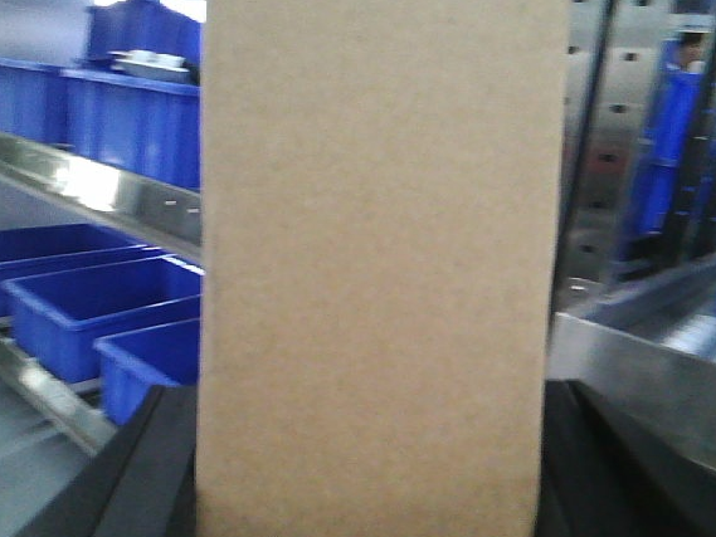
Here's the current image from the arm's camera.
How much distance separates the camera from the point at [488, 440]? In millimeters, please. about 84 mm
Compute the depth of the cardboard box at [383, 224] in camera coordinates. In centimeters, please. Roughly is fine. about 8 cm
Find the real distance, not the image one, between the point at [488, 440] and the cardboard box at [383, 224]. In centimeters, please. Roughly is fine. about 3 cm
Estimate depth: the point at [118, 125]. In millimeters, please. about 1020 mm
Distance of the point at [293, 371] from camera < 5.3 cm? no
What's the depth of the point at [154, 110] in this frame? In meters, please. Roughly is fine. about 0.96 m
